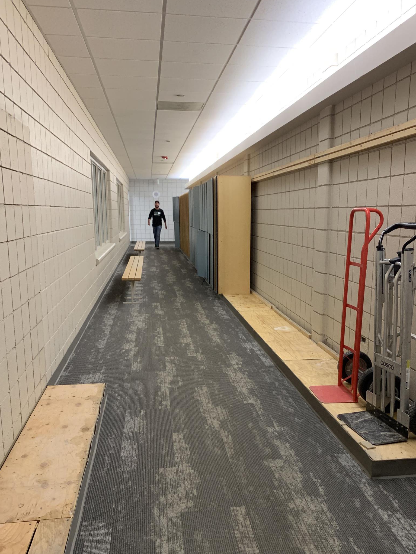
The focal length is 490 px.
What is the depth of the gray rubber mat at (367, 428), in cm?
287.1
